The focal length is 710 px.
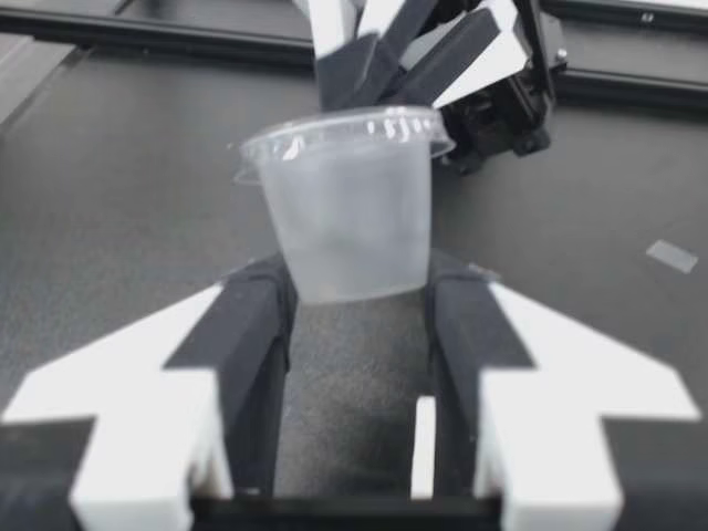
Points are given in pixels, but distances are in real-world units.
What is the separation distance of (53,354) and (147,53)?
1.160ft

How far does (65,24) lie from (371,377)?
0.47 m

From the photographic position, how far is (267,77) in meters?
0.59

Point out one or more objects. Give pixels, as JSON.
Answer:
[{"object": "cup", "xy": [347, 206]}]

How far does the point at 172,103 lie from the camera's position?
55.1 cm

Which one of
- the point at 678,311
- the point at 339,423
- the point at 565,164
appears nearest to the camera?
the point at 339,423

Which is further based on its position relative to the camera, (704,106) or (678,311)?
(704,106)

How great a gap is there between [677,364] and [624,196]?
157mm

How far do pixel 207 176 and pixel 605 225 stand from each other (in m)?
0.27

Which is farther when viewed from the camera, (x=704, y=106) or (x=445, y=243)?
(x=704, y=106)

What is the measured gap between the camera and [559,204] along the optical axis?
1.577ft

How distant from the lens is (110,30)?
24.75 inches

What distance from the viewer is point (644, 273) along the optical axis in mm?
430

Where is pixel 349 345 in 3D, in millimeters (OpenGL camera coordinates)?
(-1, -37, -371)

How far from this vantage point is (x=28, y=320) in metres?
0.37

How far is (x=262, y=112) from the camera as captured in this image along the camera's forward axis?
54.8 cm

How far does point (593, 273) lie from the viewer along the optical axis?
427mm

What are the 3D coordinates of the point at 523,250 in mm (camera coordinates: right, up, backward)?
(108, 16, -439)
